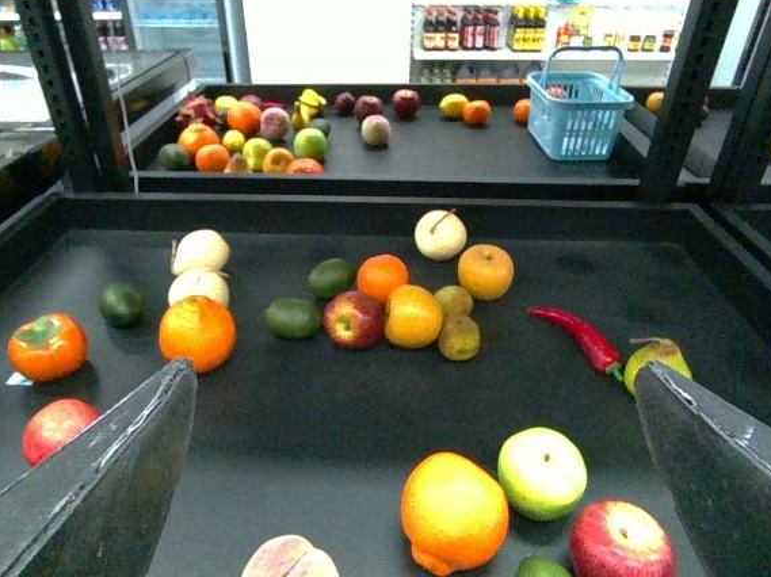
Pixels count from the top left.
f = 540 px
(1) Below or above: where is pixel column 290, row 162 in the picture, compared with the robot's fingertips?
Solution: above
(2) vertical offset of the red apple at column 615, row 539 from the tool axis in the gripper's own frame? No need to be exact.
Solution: 35 centimeters down
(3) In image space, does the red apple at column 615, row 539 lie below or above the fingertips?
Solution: below
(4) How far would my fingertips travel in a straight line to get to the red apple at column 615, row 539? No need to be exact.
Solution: 45 centimeters
